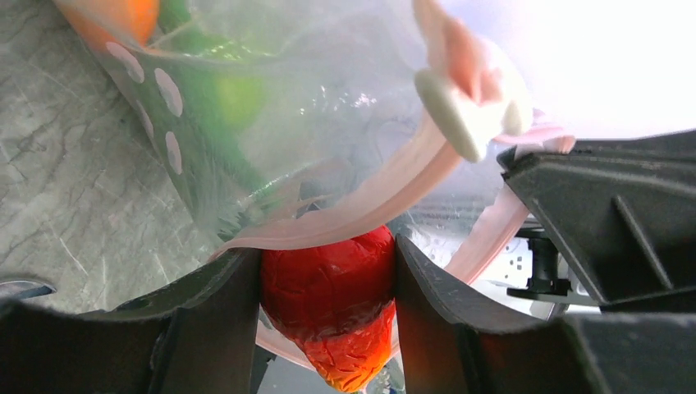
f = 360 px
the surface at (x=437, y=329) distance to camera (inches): 2.7
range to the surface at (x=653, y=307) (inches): 5.3
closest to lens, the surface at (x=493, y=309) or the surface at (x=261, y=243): surface at (x=493, y=309)
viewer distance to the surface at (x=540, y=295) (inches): 17.5
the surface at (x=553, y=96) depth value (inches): 18.7
